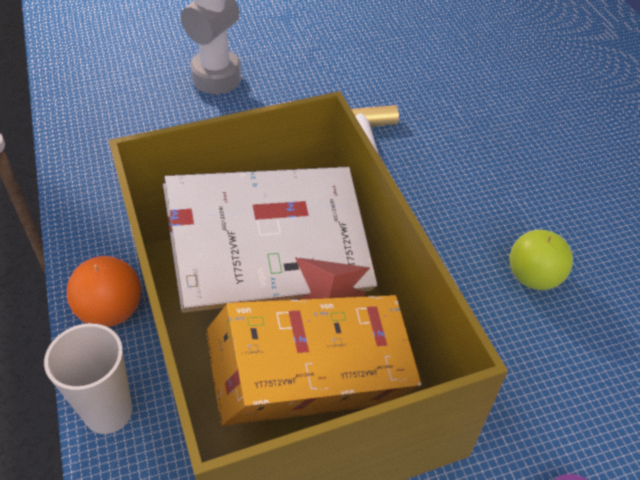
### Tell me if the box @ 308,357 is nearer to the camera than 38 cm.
No.

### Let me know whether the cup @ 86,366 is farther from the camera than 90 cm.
No.

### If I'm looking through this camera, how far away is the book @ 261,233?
71.3 cm.

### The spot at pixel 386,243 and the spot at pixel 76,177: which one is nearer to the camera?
The spot at pixel 386,243.

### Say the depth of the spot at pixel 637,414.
74.4 cm.

